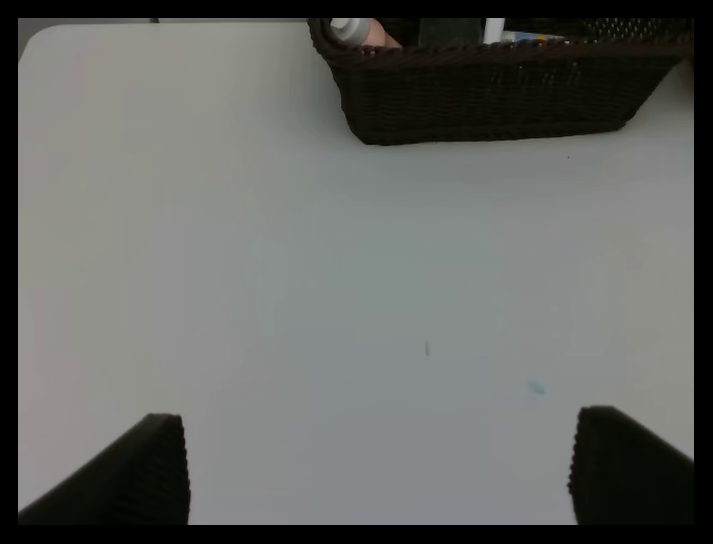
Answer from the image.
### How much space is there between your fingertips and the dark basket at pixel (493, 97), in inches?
15.3 inches

